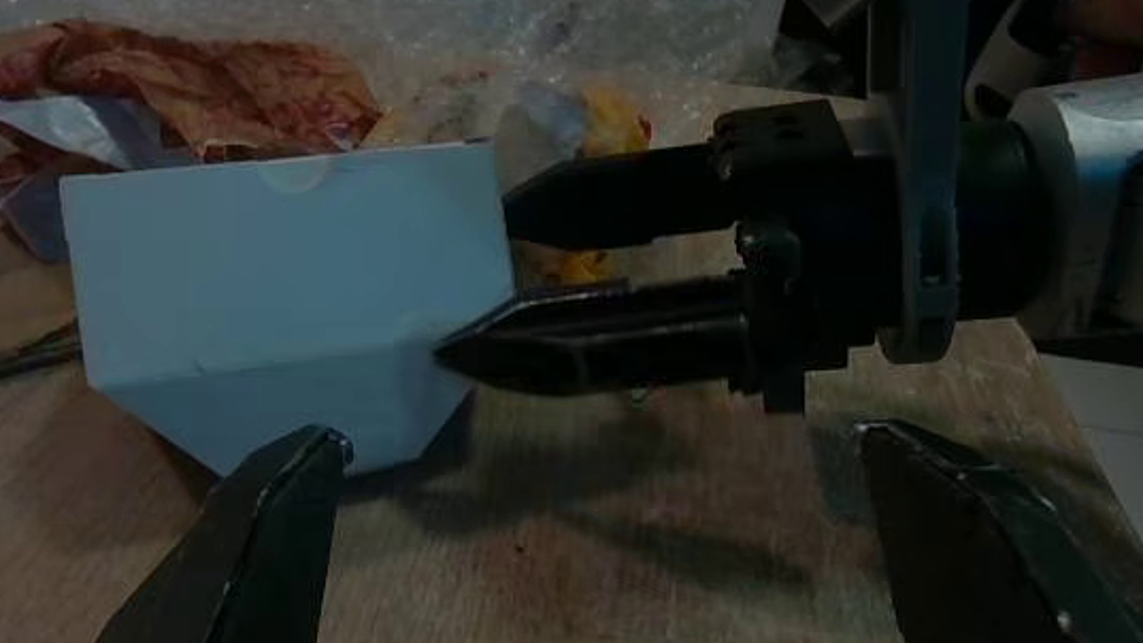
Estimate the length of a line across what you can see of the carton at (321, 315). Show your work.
Physical size ≈ 9.5 cm
Edges: (82, 337), (510, 298)
Apparent size = √((510 - 82)² + (337 - 298)²) = 430 px
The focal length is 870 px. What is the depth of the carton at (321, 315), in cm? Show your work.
Depth = focal length × physical size / apparent size = 870 × 9.5 / 430 = 19.2 cm
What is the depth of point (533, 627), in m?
0.192
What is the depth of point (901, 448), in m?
0.099
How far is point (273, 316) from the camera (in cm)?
19.6
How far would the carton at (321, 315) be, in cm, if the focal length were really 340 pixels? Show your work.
Depth = focal length × physical size / apparent size = 340 × 9.5 / 430 = 7.5 cm
